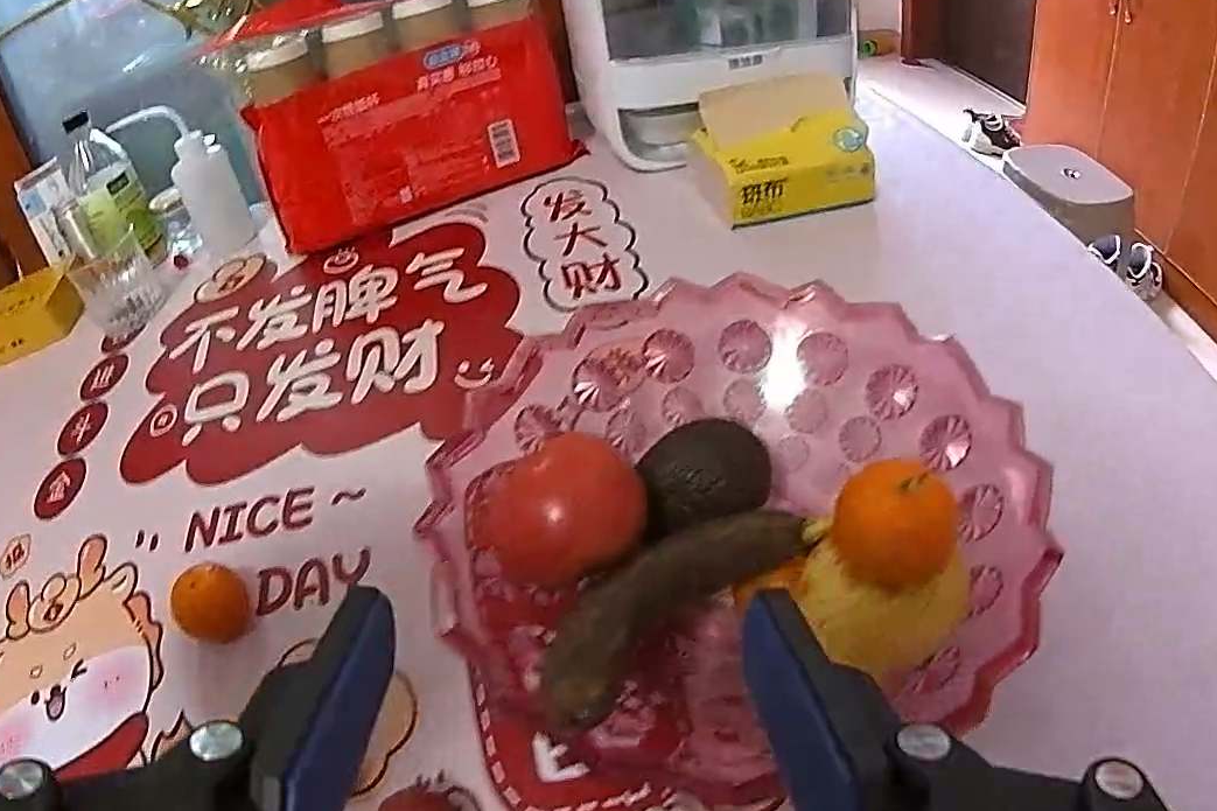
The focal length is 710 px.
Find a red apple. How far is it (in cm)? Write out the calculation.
Pixel: (566, 504)
Endpoints: (496, 557), (631, 465)
Size in the image = √((631 − 496)² + (557 − 465)²) = 163 px
True size ≈ 6.7 cm
Depth = focal length × true size ÷ size in the image = 710 × 6.7 ÷ 163 = 29.2 cm
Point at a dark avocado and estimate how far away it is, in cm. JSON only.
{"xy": [703, 472], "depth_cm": 31.5}
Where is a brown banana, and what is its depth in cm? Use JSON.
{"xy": [683, 592], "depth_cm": 26.7}
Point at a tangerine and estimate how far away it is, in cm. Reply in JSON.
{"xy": [895, 522], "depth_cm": 20.9}
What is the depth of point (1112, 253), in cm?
131.2
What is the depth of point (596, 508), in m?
0.275
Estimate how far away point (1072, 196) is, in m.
1.078
